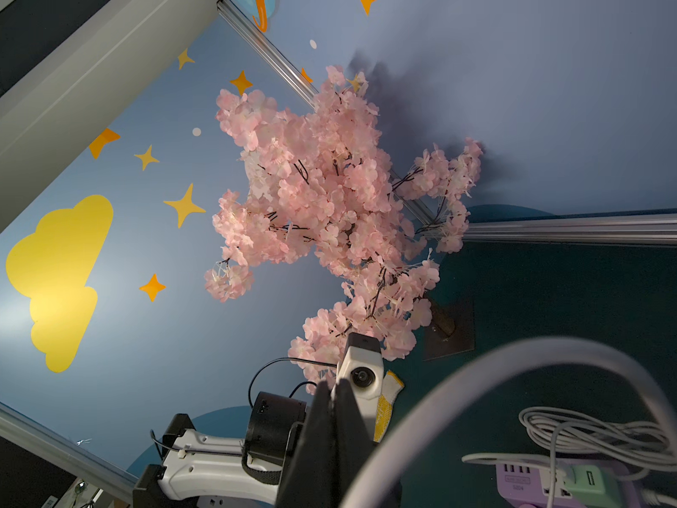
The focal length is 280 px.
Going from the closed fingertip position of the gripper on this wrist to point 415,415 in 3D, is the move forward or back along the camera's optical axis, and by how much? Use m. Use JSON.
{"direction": "back", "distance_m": 0.035}

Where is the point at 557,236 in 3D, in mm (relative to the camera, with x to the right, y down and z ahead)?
(440, -36, 591)

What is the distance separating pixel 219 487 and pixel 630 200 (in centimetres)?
74.7

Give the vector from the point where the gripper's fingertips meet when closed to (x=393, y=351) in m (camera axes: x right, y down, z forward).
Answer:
(0.078, 0.077, 0.302)

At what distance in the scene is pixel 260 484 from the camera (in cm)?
39.5

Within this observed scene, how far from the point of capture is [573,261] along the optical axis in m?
0.60

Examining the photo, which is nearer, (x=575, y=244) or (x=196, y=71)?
(x=575, y=244)

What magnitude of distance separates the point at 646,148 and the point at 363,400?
0.50 m

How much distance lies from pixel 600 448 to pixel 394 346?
28.0cm

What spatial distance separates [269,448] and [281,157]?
1.224 feet

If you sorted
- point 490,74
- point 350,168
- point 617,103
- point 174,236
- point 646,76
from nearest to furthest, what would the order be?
1. point 646,76
2. point 617,103
3. point 490,74
4. point 350,168
5. point 174,236

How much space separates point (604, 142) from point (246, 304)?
31.72 inches

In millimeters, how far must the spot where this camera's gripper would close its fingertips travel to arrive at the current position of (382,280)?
393

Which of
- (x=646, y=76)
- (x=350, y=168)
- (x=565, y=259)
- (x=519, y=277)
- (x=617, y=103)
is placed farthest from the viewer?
(x=519, y=277)

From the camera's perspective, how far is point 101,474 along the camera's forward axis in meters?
0.68

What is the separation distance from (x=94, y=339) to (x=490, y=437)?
2.874ft

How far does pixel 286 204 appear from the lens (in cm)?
54.1

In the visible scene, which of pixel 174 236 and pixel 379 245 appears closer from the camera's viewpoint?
pixel 379 245

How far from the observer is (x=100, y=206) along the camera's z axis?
2.206 ft

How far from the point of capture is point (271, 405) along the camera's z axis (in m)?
0.38

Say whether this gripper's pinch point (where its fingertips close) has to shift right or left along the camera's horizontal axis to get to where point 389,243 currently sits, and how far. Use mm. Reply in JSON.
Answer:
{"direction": "right", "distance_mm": 100}

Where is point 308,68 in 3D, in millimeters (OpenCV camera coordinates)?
(-84, -483, 765)

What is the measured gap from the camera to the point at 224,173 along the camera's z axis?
0.77 metres

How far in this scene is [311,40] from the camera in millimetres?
675

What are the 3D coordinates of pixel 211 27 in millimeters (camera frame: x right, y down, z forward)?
(-353, -584, 740)

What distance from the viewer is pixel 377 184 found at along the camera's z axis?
1.763ft

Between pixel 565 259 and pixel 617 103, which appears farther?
pixel 565 259
